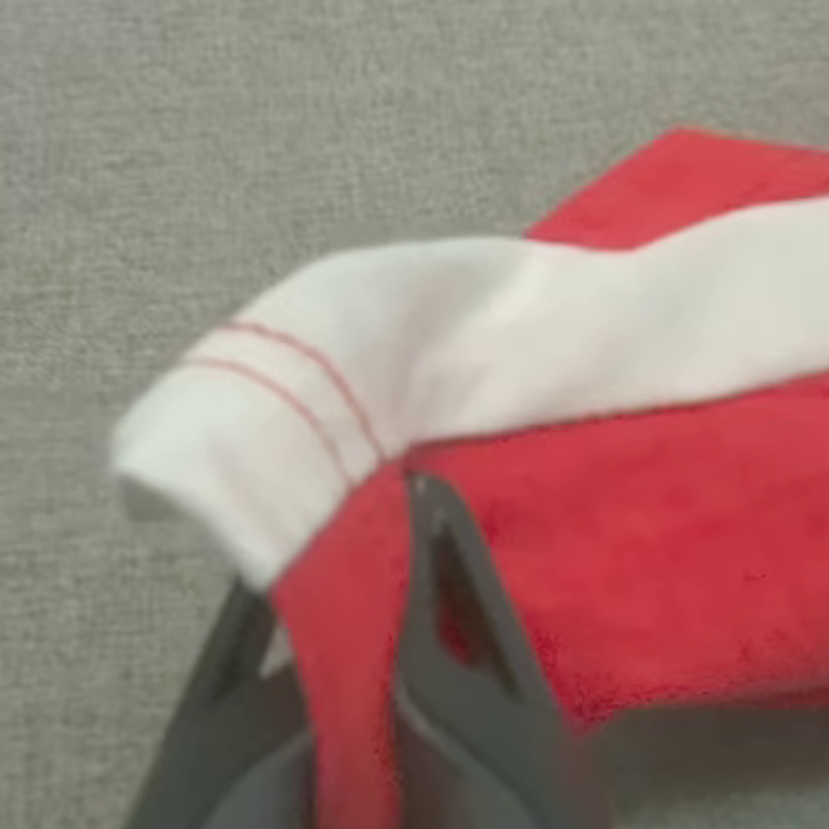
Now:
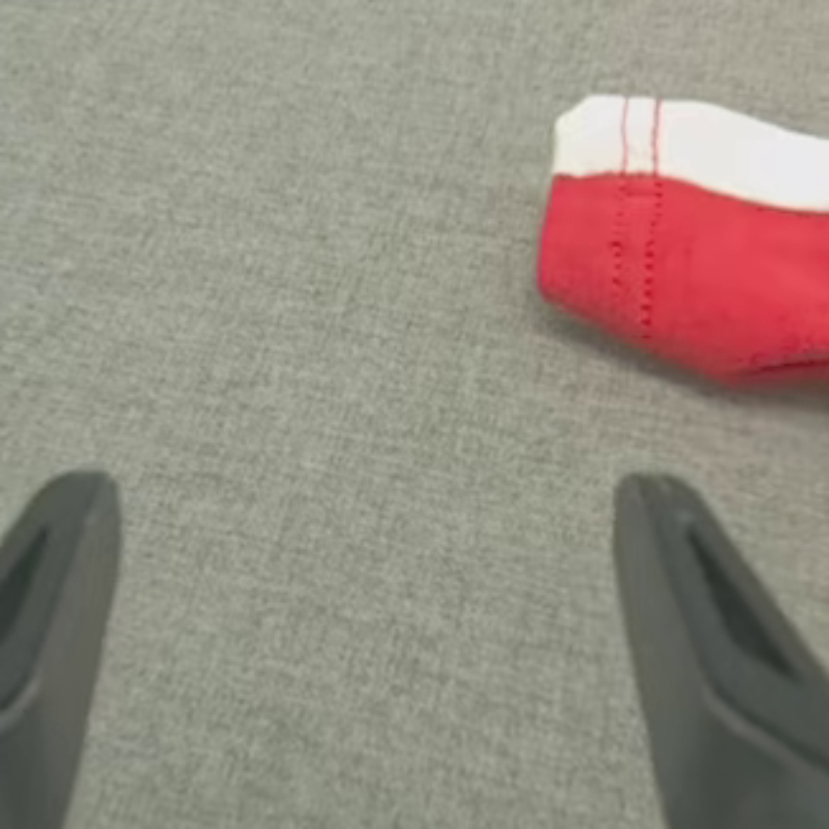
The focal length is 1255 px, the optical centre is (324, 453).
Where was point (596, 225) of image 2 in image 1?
moved
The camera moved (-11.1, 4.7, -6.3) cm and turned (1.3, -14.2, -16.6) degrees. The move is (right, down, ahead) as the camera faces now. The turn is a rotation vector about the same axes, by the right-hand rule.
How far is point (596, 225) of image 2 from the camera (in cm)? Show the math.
In image 1: it moved, so can't triangulate
Estimated depth ≈ 18.9 cm
